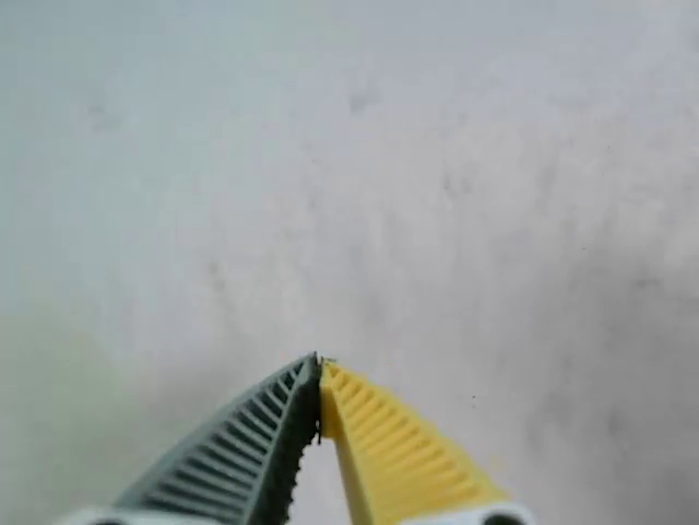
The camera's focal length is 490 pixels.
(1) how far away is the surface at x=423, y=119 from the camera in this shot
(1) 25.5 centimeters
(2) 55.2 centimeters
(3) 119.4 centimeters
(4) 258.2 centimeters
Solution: (1) 25.5 centimeters
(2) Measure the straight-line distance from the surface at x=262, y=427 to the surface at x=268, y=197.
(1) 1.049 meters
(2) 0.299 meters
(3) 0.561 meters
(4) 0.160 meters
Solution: (4) 0.160 meters
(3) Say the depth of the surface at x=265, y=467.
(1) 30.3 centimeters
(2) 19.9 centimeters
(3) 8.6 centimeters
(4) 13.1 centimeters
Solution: (3) 8.6 centimeters
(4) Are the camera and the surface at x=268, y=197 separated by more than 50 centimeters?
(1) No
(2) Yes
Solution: (1) No
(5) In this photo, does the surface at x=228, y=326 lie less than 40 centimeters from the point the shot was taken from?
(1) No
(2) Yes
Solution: (2) Yes
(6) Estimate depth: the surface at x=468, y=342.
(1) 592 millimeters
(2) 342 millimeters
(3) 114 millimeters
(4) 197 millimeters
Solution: (4) 197 millimeters
